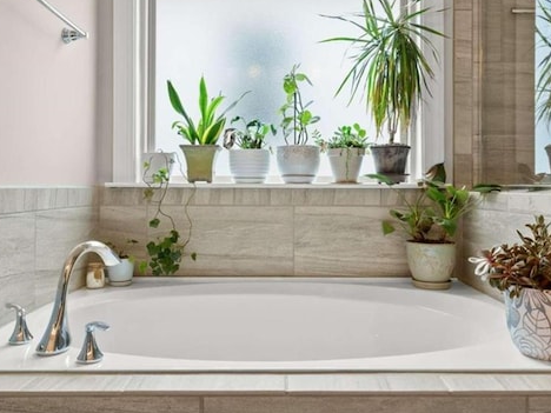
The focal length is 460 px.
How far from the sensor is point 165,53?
1.96m

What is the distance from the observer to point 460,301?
1484 mm

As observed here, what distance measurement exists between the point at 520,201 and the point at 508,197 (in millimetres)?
73

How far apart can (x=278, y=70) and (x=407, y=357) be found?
1.37m

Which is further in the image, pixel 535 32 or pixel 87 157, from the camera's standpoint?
pixel 87 157

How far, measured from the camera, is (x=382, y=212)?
5.87 ft

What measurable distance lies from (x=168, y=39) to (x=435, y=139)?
3.88ft

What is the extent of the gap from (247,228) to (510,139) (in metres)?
0.99

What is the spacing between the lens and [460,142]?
5.87 ft

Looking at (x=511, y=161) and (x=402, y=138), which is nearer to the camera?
(x=511, y=161)

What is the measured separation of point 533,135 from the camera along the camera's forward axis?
143 cm

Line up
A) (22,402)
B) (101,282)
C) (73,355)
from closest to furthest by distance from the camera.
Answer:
1. (22,402)
2. (73,355)
3. (101,282)

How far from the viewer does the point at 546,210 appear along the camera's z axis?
48.1 inches

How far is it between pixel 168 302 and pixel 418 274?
34.6 inches

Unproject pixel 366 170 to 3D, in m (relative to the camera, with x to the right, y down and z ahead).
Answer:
(0.39, -0.15, 1.95)

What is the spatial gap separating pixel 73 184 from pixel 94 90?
42 centimetres

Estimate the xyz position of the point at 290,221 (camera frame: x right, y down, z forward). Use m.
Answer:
(0.06, 0.06, 1.79)

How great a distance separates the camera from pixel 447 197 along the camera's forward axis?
1.66m

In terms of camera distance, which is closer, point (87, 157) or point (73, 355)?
point (73, 355)

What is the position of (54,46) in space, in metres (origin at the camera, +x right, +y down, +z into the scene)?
(-0.71, -0.51, 1.49)

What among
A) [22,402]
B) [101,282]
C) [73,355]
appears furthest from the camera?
[101,282]

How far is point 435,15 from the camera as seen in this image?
1.82 metres

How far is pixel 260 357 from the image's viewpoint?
5.19 ft
